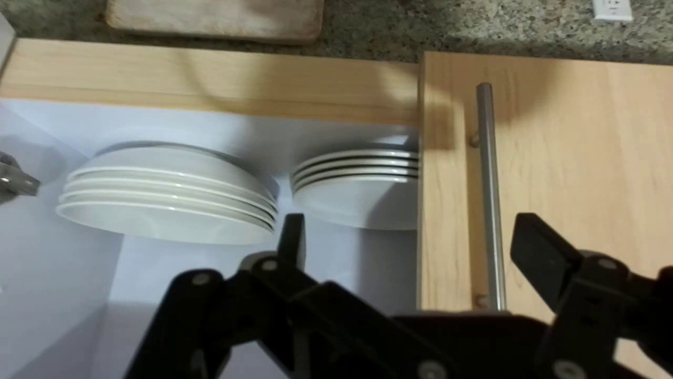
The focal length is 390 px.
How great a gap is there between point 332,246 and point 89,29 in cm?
58.8

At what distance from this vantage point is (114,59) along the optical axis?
1.118ft

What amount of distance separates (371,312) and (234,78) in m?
0.294

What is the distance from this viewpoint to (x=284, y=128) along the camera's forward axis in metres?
0.355

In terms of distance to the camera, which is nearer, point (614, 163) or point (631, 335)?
point (631, 335)

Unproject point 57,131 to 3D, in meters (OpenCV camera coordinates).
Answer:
(-0.292, -0.061, 0.400)

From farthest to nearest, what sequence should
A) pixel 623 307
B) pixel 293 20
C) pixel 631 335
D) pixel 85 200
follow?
pixel 293 20
pixel 85 200
pixel 631 335
pixel 623 307

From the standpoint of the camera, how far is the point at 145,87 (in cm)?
33.2

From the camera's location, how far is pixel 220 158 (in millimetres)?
437

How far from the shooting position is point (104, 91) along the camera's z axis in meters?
0.331

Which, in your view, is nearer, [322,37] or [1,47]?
[1,47]

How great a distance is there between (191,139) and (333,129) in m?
0.155

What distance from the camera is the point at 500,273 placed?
26.0 cm

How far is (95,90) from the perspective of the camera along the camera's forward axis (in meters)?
0.331

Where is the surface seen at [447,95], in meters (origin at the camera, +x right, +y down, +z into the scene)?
(0.093, -0.082, 0.332)

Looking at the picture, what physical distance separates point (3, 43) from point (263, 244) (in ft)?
1.173

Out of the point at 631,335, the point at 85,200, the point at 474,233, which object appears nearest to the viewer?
the point at 631,335

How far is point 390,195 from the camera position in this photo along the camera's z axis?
40.3 centimetres

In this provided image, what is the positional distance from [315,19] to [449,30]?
0.248m

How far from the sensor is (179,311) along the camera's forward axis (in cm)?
9.4

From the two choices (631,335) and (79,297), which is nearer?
(631,335)

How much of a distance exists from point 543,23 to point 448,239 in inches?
24.55

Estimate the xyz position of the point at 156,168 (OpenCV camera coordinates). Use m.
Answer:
(-0.182, -0.022, 0.385)
